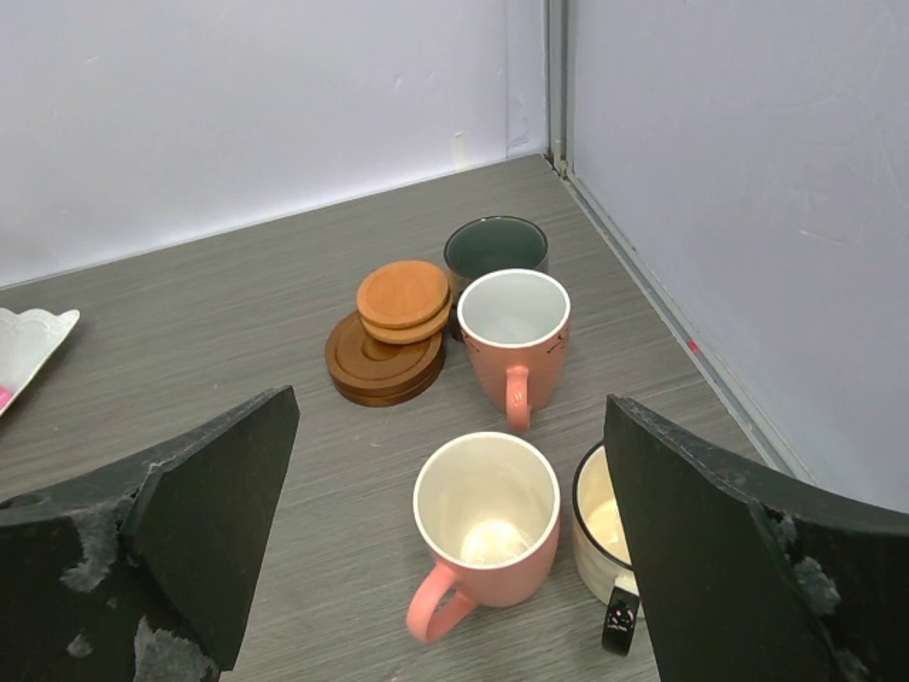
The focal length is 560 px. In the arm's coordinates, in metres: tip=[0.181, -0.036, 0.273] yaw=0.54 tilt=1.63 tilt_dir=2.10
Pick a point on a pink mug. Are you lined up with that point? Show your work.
Pink mug: pixel (487, 489)
Spot straight below the gripper: (520, 663)
Error right in the picture ≈ -0.009 m
Error up in the picture ≈ 0.087 m
Picture right, in the arm's axes = (cos(yaw), sin(yaw)) = (cos(0.54), sin(0.54)) = (0.858, 0.514)
Picture up, in the arm's axes = (-sin(yaw), cos(yaw)) = (-0.514, 0.858)
Move = error right · picture right + error up · picture up = -0.009 · (0.858, 0.514) + 0.087 · (-0.514, 0.858) = (-0.052, 0.070) m
New position = tip + move = (0.181, -0.036) + (-0.052, 0.070) = (0.129, 0.034) m
Length of the move = √((-0.052)² + 0.070²) = 0.087 m
Lined up (within 0.02 m)? 0.087 ≥ 0.02, so no
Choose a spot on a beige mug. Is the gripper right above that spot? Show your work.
Beige mug: pixel (594, 560)
Spot straight below the gripper: (520, 663)
Error right in the picture ≈ 0.050 m
Error up in the picture ≈ 0.038 m
Picture right, in the arm's axes = (cos(yaw), sin(yaw)) = (cos(0.54), sin(0.54)) = (0.858, 0.514)
Picture up, in the arm's axes = (-sin(yaw), cos(yaw)) = (-0.514, 0.858)
Move = error right · picture right + error up · picture up = 0.050 · (0.858, 0.514) + 0.038 · (-0.514, 0.858) = (0.023, 0.058) m
New position = tip + move = (0.181, -0.036) + (0.023, 0.058) = (0.204, 0.022) m
Length of the move = √(0.023² + 0.058²) = 0.062 m
Lined up (within 0.02 m)? 0.062 ≥ 0.02, so no
